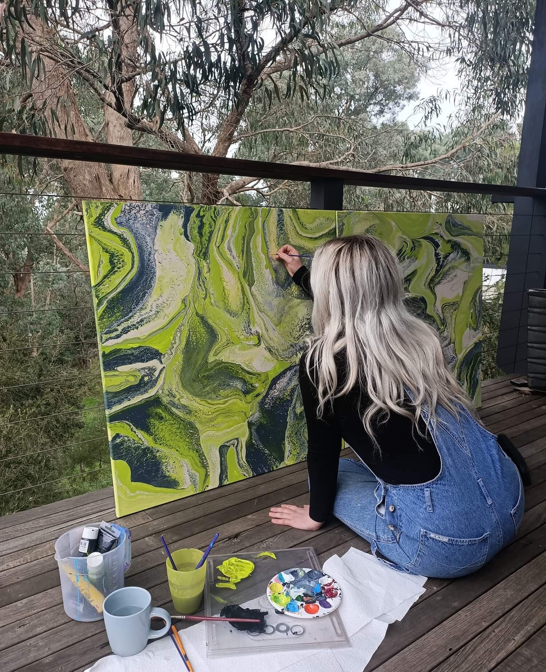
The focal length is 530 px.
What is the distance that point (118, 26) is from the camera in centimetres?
507

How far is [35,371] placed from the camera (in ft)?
18.9

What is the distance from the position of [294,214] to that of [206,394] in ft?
2.51

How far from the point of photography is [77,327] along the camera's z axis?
6.09 m

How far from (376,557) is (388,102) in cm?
783

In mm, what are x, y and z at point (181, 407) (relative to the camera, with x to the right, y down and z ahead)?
(-313, 243, 1795)

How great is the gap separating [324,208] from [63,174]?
15.0 ft

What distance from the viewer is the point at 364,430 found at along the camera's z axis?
4.55ft

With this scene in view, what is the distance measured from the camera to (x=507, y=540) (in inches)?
54.7

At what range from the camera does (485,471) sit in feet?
4.41

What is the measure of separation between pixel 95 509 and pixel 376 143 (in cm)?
692

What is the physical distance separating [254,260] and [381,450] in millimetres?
877

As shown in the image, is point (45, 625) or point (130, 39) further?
point (130, 39)

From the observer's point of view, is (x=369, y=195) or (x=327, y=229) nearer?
(x=327, y=229)

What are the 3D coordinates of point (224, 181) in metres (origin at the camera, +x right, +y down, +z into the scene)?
(-0.63, -1.99, 6.77)

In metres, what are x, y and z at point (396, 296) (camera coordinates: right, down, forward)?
(0.34, -0.11, 1.44)

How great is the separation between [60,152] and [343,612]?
4.81 feet

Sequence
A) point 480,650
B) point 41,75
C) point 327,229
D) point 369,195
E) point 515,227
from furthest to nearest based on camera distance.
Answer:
1. point 369,195
2. point 41,75
3. point 515,227
4. point 327,229
5. point 480,650

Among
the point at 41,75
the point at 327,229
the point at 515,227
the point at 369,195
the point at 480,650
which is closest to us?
the point at 480,650

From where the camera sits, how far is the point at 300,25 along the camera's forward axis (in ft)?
18.4

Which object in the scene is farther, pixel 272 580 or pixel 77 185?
pixel 77 185

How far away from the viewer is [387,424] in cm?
133

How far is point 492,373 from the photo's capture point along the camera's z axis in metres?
4.46
